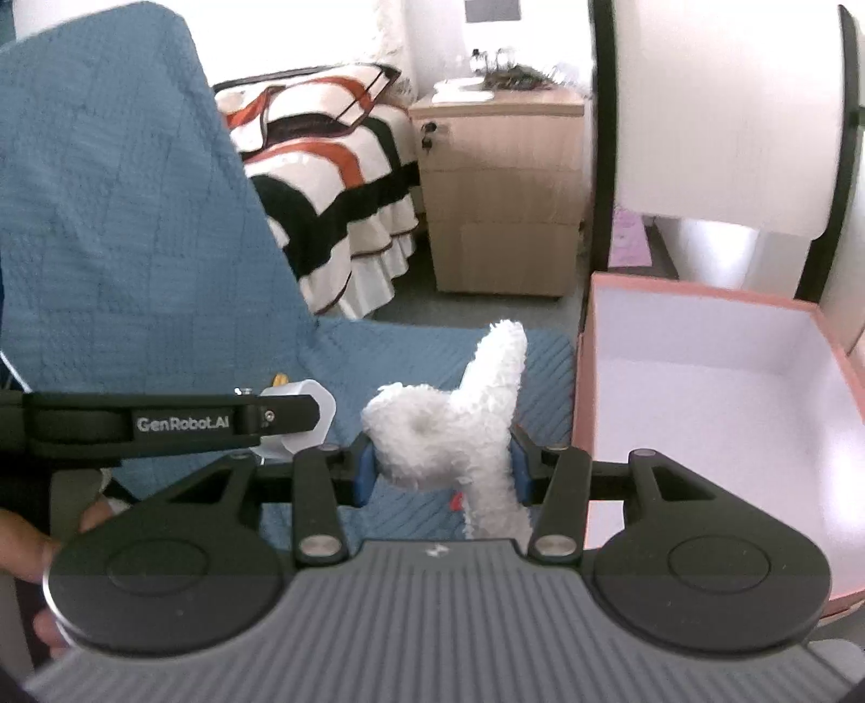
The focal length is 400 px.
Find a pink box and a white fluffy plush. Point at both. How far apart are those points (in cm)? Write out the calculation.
Pink box: at (714, 379), depth ≈ 41.0 cm
White fluffy plush: at (460, 422), depth ≈ 12.5 cm
Gap in the image plane ≈ 33.2 cm
Depth gap = 41.0 - 12.5 = 28.5 cm
Straight-line distance = sqrt(gap in the image plane^2 + depth gap^2) = sqrt(33.2^2 + 28.5^2) = 43.8 cm
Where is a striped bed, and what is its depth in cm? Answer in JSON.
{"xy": [325, 179], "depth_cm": 69.9}
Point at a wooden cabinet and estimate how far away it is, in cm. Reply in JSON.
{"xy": [503, 190], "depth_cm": 94.9}
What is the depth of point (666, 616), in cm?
3.7
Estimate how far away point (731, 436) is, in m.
0.350
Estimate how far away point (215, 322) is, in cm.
41.4
